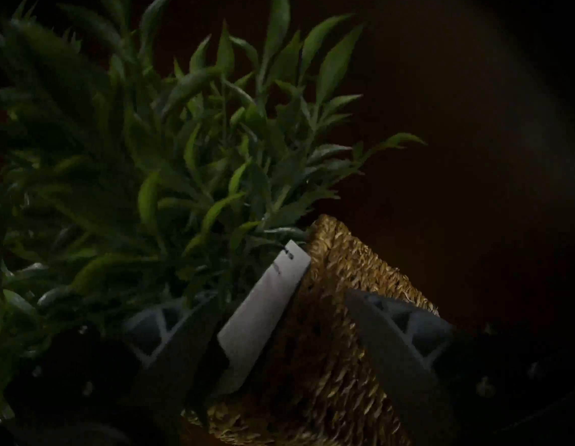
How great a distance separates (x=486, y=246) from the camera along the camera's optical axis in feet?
0.73

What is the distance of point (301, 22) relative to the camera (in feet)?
0.59

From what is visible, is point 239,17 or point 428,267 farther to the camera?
point 428,267

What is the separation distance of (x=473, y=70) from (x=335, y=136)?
122mm

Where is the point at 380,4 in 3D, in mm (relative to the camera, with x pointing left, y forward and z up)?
(-70, 156, 163)

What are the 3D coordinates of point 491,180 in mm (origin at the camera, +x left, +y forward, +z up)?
(-178, 193, 38)

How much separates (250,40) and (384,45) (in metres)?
0.11

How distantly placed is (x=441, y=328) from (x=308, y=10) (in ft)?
0.75

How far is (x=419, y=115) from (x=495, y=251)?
0.520 ft

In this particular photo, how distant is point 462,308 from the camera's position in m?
0.27

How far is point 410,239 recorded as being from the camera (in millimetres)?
250

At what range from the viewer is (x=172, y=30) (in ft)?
0.71

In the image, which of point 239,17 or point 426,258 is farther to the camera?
point 426,258

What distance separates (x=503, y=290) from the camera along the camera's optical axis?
23.9 cm

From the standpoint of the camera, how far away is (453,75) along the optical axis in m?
0.17

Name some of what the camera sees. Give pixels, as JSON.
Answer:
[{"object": "basket", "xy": [334, 327]}, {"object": "white tag", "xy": [264, 309]}]

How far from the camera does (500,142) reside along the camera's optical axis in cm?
17.5

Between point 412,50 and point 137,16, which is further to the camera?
point 137,16
